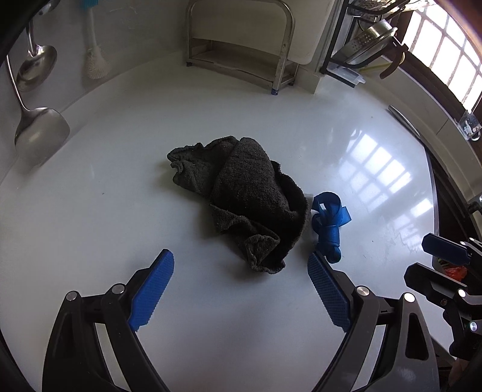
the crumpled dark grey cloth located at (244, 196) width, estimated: 7.6 cm
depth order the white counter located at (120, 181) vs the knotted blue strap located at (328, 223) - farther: the white counter
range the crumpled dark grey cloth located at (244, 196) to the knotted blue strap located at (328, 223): 7.2 cm
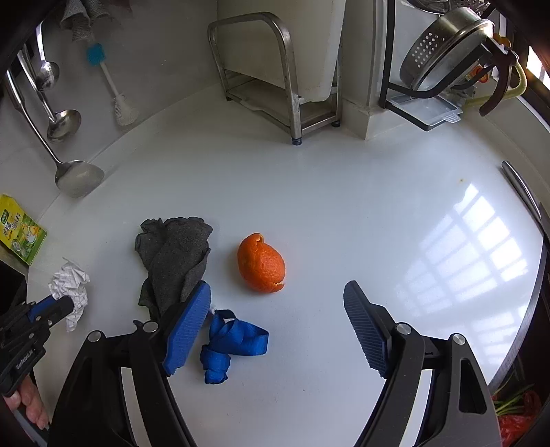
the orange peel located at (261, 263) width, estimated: 3.4 cm
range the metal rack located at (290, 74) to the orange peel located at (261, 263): 18.1 cm
